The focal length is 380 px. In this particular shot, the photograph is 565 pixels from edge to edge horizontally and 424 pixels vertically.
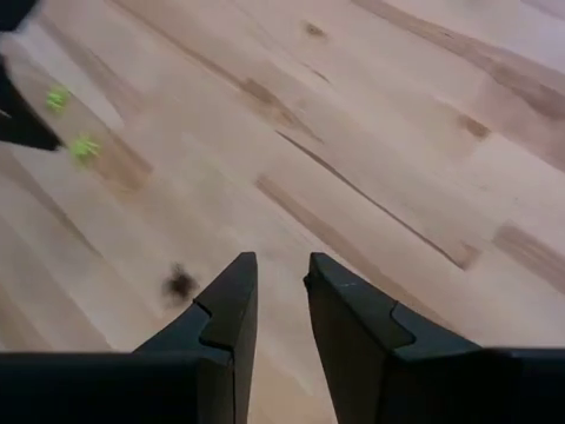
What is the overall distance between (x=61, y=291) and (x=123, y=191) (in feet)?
0.342

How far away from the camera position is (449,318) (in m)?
0.256

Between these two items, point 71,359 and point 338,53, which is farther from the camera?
point 338,53

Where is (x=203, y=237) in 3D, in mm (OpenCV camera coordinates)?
(-64, 20, 305)

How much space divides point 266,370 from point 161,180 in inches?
6.85

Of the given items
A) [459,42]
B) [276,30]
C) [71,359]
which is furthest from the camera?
[276,30]

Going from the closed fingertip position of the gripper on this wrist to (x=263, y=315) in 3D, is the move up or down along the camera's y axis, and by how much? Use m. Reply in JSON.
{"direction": "down", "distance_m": 0.057}

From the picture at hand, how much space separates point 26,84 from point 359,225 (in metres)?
0.367

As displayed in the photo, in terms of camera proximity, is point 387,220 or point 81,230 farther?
point 81,230

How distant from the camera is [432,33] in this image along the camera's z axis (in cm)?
29.2

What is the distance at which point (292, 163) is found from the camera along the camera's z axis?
11.77 inches

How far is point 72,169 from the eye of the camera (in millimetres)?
347

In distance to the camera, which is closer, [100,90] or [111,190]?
[111,190]

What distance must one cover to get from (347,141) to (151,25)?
223 millimetres

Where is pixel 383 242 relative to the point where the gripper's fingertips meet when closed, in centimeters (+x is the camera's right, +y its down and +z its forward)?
(6.7, 0.2, 16.4)

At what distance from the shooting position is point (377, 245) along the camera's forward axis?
0.274 metres

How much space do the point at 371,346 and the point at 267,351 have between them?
22.5 cm

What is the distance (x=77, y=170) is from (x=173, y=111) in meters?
0.109

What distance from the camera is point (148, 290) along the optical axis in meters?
0.307

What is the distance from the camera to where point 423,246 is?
0.267 meters

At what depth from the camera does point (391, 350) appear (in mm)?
62

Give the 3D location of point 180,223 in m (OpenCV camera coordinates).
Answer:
(-0.084, 0.009, 0.311)

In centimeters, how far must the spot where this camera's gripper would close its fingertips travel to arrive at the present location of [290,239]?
17.9

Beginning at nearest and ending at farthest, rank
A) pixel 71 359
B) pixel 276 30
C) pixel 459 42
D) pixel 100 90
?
pixel 71 359, pixel 459 42, pixel 276 30, pixel 100 90

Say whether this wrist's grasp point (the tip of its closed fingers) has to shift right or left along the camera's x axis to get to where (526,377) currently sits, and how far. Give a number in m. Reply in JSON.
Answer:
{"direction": "right", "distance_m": 0.021}

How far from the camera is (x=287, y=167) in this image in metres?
0.299

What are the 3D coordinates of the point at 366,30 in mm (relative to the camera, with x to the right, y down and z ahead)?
(65, -142, 305)
